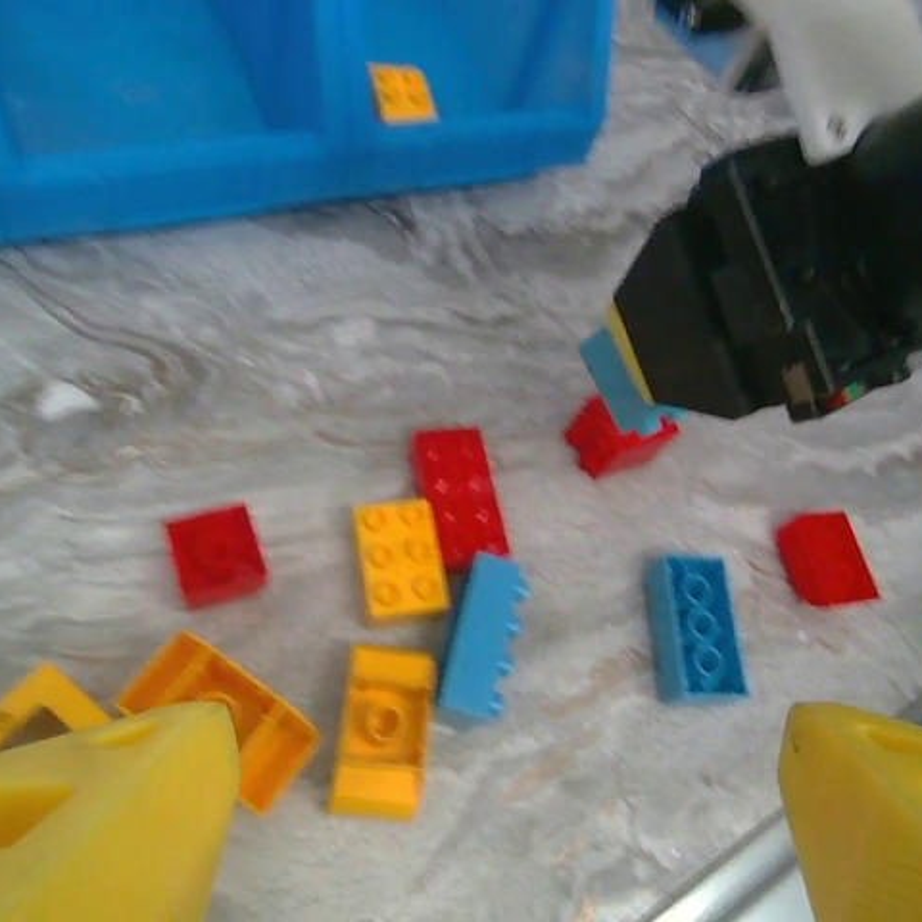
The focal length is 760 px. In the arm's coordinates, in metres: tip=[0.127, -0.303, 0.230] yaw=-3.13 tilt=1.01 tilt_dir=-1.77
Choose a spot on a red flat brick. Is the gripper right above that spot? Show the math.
Red flat brick: pixel (460, 492)
Where the gripper would land: (324, 850)
Offset right in the image ≈ 0.041 m
Offset up in the image ≈ 0.140 m
Image right, in the arm's axes = (cos(yaw), sin(yaw)) = (cos(-3.13), sin(-3.13)) = (-1.000, -0.012)
Image up, in the arm's axes = (-sin(yaw), cos(yaw)) = (0.012, -1.000)
Move = offset right * image right + offset up * image up = 0.041 * (-1.000, -0.012) + 0.140 * (0.012, -1.000) = (-0.039, -0.140) m
Target = tip + move = (0.127, -0.303) + (-0.039, -0.140) = (0.088, -0.443) m
Distance to move = sqrt((-0.039)^2 + (-0.140)^2) = 0.145 m
Lined up (within 0.02 m)? 0.145 >= 0.02, so no
